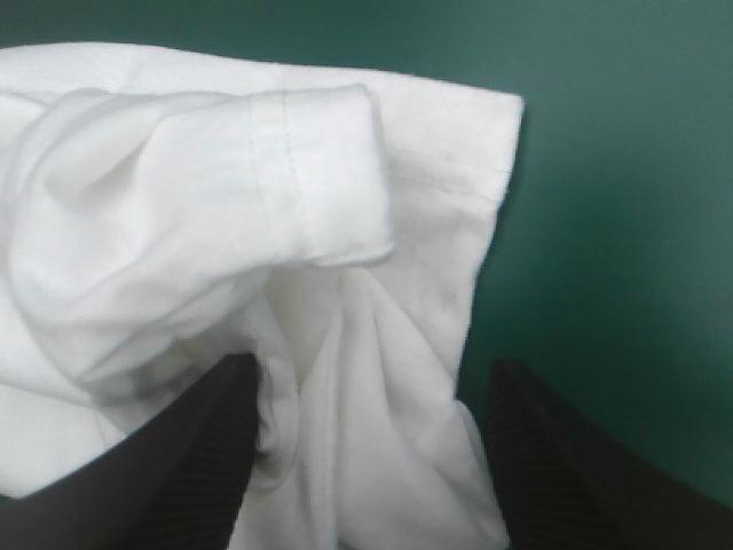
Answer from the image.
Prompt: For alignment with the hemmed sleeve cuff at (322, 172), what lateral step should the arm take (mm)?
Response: 9 mm left

